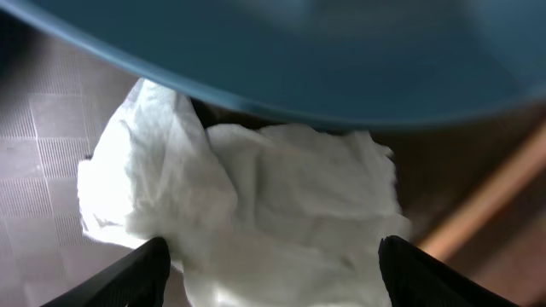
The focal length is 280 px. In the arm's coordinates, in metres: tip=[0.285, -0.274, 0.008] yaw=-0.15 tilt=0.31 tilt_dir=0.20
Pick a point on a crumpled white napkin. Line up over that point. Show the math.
Crumpled white napkin: at (256, 197)
Spot straight below the gripper: (271, 250)
Offset right in the image ≈ -0.004 m
Offset up in the image ≈ 0.019 m
Image right, in the arm's axes = (cos(yaw), sin(yaw)) = (cos(-0.15), sin(-0.15)) = (0.989, -0.149)
Image up, in the arm's axes = (-sin(yaw), cos(yaw)) = (0.149, 0.989)
Move = offset right × image right + offset up × image up = -0.004 × (0.989, -0.149) + 0.019 × (0.149, 0.989) = (-0.001, 0.019) m
Goal = tip + move = (0.285, -0.274) + (-0.001, 0.019) = (0.284, -0.255) m
Distance to move = √((-0.001)² + 0.019²) = 0.019 m
Lined up to begin with (within 0.02 m)? 0.019 < 0.02, so yes
